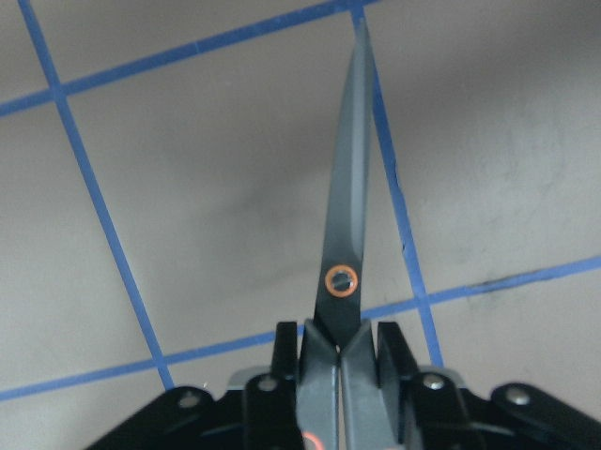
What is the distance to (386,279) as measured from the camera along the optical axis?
1.213ft

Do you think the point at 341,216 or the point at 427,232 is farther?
the point at 427,232

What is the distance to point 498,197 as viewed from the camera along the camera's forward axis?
0.36 meters

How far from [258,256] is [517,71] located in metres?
0.26

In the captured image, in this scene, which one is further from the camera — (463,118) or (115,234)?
(115,234)

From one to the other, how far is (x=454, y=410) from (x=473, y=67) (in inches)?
12.07

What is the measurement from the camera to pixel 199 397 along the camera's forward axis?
10.8cm

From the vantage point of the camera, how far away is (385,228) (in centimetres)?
36.2

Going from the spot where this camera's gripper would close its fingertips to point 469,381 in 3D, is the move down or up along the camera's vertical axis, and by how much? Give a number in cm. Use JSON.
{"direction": "down", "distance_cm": 8.1}

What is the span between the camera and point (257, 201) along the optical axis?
36.7 centimetres

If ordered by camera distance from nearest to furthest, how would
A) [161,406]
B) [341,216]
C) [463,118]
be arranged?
[161,406] → [341,216] → [463,118]

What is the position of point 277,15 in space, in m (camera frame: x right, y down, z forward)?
(-0.021, -0.159, 0.330)

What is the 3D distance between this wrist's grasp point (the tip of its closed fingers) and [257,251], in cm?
22.6

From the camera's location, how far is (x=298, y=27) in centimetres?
33.5

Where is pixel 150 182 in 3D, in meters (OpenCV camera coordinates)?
(-0.131, -0.035, 0.369)

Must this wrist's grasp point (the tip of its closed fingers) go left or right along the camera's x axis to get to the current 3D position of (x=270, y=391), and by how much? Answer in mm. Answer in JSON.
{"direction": "left", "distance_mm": 21}

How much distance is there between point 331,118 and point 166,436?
0.29 m

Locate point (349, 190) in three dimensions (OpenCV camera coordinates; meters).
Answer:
(0.015, -0.011, 0.147)

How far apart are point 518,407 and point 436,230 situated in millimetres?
272

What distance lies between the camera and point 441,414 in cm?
9.7

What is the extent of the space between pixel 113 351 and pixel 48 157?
18.2 centimetres

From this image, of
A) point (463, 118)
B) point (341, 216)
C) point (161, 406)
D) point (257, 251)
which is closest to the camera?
point (161, 406)

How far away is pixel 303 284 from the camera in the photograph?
1.247 feet

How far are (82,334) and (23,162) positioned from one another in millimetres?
160

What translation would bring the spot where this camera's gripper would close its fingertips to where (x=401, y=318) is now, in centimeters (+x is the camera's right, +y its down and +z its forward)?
(7.2, 2.3, 21.4)

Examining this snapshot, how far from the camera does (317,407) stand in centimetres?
14.3

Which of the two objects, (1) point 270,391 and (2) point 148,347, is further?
(2) point 148,347
